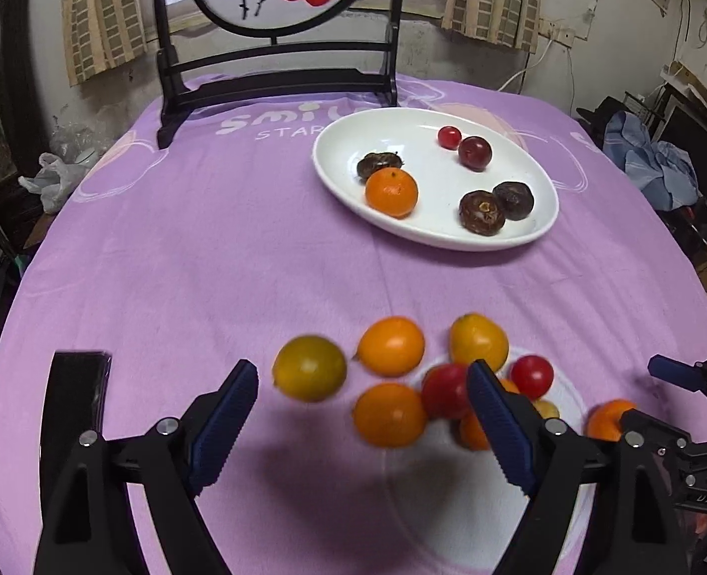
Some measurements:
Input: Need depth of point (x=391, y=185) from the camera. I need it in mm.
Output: About 233 millimeters.
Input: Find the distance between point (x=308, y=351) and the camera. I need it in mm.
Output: Somewhere near 157 millimeters.
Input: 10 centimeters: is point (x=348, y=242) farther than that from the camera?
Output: Yes
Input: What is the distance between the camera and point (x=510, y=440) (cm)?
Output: That's 7.2 centimeters.
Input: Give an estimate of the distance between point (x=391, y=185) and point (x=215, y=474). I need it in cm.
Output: That's roughly 22.3 centimeters.
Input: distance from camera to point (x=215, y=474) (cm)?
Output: 6.9 centimeters, roughly.
